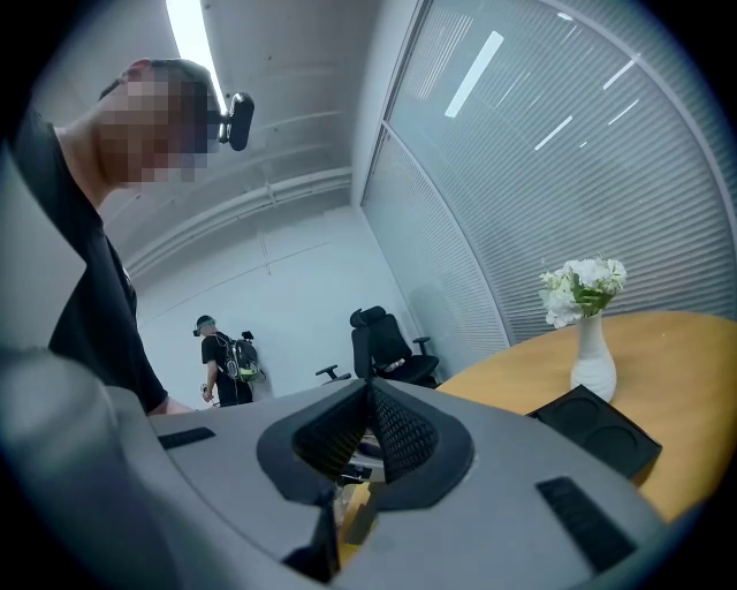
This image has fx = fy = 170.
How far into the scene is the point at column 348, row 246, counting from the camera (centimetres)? 217.0 cm
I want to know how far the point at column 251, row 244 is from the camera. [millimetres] 2005 mm
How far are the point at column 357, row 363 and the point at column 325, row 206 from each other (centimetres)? 207.2 cm
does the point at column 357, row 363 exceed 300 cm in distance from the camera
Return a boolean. False
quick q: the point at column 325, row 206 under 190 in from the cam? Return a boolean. True
